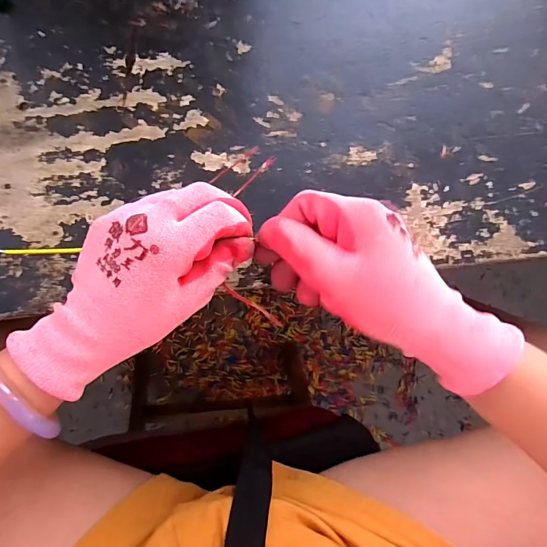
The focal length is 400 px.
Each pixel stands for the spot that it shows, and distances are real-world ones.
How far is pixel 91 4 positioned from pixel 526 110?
362 millimetres

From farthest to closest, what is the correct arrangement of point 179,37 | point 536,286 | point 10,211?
1. point 536,286
2. point 179,37
3. point 10,211

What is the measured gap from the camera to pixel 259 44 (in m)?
0.322

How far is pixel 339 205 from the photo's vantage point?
0.235 m

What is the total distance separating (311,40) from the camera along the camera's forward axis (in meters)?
0.328

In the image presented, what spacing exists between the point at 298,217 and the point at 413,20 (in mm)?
216

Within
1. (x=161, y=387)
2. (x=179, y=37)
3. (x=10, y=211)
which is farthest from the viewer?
(x=161, y=387)

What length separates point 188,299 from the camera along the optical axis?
23.2cm

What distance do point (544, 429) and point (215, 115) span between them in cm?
28.7

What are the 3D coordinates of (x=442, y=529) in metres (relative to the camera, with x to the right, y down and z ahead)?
(0.145, 0.227, 0.393)

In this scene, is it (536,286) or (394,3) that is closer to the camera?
(394,3)

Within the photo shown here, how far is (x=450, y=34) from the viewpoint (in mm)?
343

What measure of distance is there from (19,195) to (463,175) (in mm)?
350

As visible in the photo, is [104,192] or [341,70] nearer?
[104,192]

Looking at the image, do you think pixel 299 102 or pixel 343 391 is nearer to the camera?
pixel 299 102

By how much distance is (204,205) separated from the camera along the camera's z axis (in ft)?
0.749

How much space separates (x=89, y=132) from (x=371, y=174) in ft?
0.744

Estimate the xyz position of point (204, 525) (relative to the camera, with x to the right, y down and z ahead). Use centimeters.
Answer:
(-6.0, 20.8, 33.3)

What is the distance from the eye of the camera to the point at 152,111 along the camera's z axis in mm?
305

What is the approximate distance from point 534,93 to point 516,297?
64.9cm

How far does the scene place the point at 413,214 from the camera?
0.332m

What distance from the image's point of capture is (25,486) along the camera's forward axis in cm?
29.0

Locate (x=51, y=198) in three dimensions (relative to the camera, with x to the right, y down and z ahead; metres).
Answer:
(-0.175, -0.059, 0.288)
